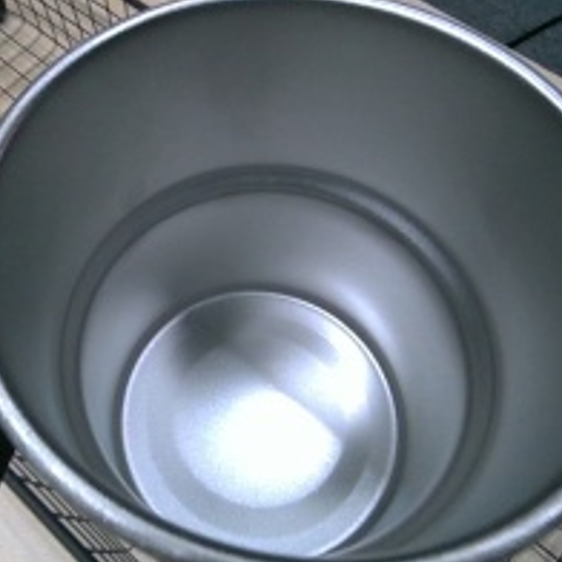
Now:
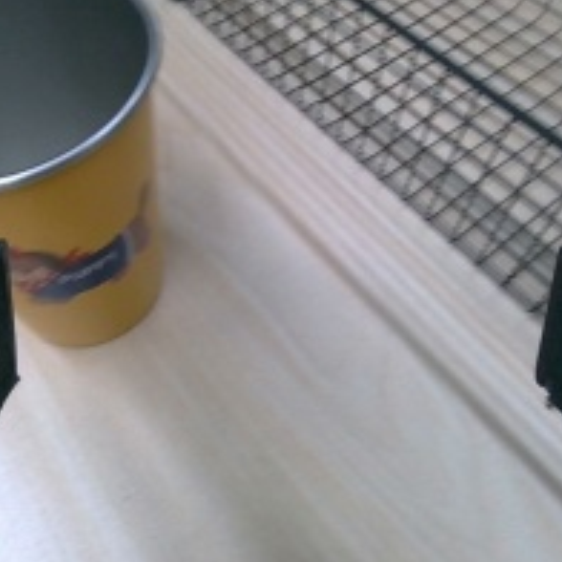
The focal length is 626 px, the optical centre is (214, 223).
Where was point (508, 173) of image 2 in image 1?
hidden
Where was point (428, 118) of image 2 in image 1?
hidden
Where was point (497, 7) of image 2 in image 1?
hidden
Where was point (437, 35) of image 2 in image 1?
hidden
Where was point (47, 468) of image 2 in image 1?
out of view
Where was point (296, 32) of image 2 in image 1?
out of view
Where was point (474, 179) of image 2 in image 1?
hidden
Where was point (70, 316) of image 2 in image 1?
out of view
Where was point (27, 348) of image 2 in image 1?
out of view
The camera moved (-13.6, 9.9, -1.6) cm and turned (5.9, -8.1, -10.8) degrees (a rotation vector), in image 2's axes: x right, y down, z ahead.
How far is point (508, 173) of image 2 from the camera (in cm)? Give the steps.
In image 1: hidden, so can't triangulate
Estimated depth ≈ 26.7 cm
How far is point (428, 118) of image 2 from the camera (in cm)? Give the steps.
In image 1: hidden, so can't triangulate
Estimated depth ≈ 28.6 cm
